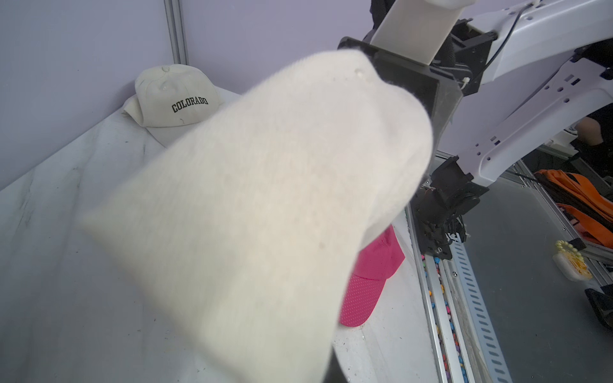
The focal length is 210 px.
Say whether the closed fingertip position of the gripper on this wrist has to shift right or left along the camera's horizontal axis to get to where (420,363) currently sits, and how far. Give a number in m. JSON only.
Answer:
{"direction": "right", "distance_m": 0.183}

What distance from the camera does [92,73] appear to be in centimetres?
43.3

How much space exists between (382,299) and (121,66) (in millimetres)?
721

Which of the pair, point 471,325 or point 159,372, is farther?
point 471,325

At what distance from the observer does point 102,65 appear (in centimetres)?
44.9

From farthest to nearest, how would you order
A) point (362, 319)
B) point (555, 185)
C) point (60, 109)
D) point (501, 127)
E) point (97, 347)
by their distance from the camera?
point (555, 185), point (60, 109), point (501, 127), point (362, 319), point (97, 347)

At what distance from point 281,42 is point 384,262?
59.0 cm

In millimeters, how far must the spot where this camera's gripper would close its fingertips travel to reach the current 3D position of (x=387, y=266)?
333

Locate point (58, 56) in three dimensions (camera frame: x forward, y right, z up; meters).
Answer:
(0.369, -0.420, 0.214)

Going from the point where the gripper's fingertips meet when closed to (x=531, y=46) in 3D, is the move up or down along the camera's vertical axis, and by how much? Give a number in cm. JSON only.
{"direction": "up", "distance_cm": 20.0}

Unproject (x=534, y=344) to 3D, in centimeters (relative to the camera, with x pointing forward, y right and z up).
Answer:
(39.8, 43.4, -27.1)

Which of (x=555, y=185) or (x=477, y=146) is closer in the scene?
(x=477, y=146)

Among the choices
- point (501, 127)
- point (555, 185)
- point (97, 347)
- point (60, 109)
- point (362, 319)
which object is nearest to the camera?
point (97, 347)

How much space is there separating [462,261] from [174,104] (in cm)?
71.2

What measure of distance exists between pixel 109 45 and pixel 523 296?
1.01 meters

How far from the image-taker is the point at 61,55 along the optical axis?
37.3cm

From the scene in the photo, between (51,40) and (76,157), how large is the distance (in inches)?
7.10

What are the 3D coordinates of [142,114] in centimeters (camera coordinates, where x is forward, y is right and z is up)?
(45.8, -34.0, 14.8)

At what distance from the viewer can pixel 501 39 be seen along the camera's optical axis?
22.5cm

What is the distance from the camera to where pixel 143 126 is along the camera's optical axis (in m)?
0.47

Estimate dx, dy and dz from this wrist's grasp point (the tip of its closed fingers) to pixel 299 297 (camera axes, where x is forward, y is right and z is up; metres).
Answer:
(-0.036, -0.001, 0.022)

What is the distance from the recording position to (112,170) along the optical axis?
15.47 inches

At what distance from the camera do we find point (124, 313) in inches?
10.79

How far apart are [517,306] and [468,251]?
12.1 centimetres

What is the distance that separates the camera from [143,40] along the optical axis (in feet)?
1.74

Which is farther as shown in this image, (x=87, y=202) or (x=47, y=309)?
(x=87, y=202)

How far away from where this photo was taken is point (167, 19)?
0.58m
